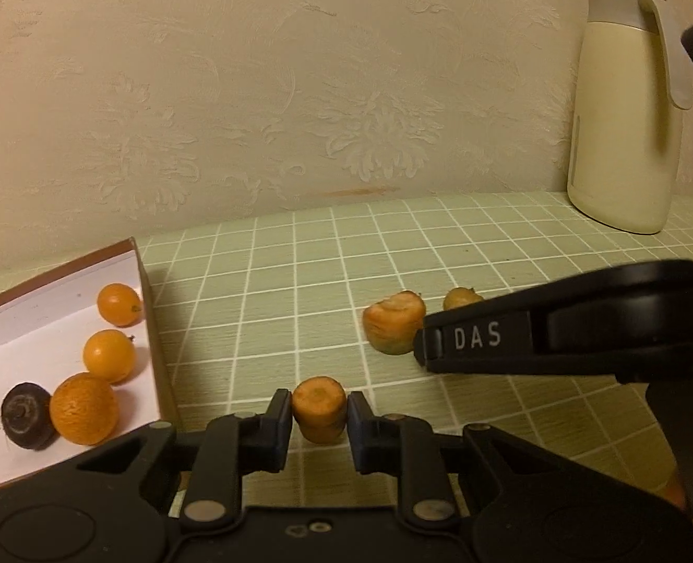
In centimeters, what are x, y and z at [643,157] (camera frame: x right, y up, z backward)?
(29.3, 12.6, -28.6)

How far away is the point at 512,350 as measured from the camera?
9.9cm

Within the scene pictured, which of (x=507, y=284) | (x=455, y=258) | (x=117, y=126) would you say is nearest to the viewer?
(x=507, y=284)

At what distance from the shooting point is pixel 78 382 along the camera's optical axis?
160mm

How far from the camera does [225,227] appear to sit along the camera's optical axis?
0.375 m

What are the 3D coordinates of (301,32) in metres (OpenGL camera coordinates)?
(-0.040, 0.248, -0.328)

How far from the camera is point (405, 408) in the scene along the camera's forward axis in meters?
0.186

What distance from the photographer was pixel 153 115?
1.136 ft

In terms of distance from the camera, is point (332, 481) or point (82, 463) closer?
point (82, 463)

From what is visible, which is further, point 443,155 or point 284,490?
point 443,155

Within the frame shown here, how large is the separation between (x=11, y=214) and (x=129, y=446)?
1.596 ft

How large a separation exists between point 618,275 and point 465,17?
393mm

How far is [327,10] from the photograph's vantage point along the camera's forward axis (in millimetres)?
319

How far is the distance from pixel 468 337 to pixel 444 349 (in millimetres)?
14

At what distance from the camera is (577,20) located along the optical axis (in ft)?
1.082

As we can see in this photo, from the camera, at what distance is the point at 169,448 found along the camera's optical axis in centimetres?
8.1

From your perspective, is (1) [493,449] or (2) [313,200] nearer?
(1) [493,449]

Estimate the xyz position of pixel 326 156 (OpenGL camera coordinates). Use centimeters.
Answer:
(-2.0, 13.4, -40.1)

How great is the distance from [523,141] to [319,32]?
0.862ft

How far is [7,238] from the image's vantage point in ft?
1.213

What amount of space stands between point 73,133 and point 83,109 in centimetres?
3.1

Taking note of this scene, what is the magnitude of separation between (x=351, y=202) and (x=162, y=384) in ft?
1.019

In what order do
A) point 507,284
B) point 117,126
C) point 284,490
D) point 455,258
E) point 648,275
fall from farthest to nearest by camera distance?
point 117,126 → point 455,258 → point 507,284 → point 284,490 → point 648,275
